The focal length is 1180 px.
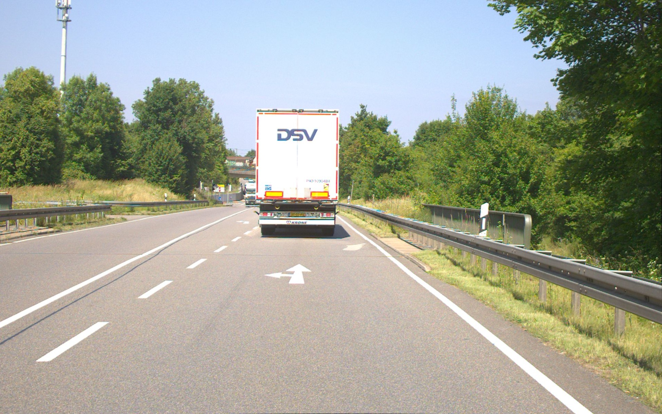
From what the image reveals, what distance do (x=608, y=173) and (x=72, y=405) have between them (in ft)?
72.6

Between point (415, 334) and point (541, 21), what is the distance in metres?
12.2

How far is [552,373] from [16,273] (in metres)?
12.3

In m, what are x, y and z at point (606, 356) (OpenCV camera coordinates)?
(2.46, 1.35, 10.44)

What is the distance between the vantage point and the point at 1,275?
19458 mm

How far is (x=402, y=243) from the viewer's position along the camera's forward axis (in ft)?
104

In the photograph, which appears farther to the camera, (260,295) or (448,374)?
(260,295)

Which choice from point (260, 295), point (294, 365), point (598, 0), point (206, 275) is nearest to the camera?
point (294, 365)

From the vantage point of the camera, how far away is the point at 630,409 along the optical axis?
8328 mm

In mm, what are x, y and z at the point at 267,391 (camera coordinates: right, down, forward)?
(-453, 1375, 8700)

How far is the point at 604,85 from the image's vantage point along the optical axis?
24.4 meters

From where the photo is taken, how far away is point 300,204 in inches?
1541

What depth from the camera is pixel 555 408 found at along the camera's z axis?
26.7 ft

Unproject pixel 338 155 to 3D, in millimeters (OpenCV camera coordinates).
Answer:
(294, -1434, 35630)

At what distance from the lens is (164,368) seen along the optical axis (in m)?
9.84

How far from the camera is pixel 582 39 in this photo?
22.4 metres

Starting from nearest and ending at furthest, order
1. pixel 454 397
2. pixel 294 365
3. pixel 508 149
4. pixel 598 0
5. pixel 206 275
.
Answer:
1. pixel 454 397
2. pixel 294 365
3. pixel 206 275
4. pixel 598 0
5. pixel 508 149

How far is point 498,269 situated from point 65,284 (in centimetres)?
711

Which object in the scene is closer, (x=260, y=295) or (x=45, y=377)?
(x=45, y=377)

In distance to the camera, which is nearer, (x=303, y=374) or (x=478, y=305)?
(x=303, y=374)

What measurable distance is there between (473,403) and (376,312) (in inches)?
237

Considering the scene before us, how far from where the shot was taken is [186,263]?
23076mm

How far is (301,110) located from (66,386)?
2702 cm
